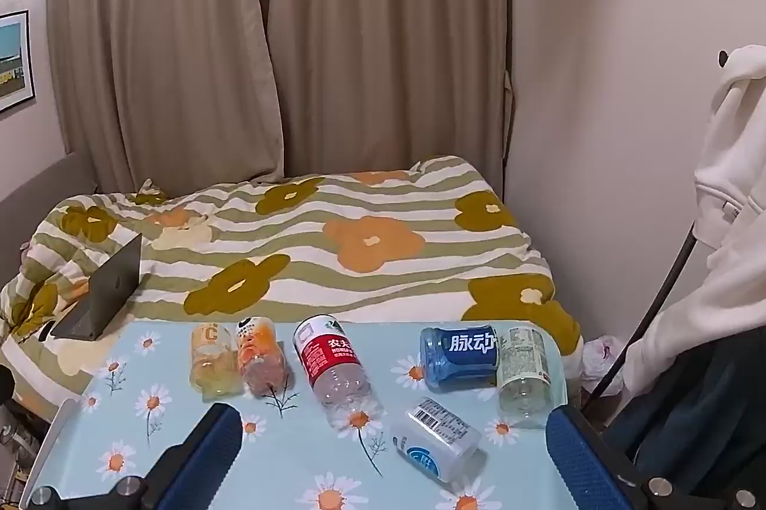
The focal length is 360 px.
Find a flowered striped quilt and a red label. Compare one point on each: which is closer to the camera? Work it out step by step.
Flowered striped quilt: pixel (421, 243), depth ≈ 100.9 cm
Red label: pixel (323, 352), depth ≈ 39.7 cm
Depths: 39.7 < 100.9
Closer: red label
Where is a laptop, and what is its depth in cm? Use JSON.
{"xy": [113, 283], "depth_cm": 79.3}
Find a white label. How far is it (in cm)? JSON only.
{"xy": [523, 357], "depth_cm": 38.0}
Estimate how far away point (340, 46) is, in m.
1.188
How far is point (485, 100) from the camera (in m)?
1.345
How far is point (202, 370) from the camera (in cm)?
38.8
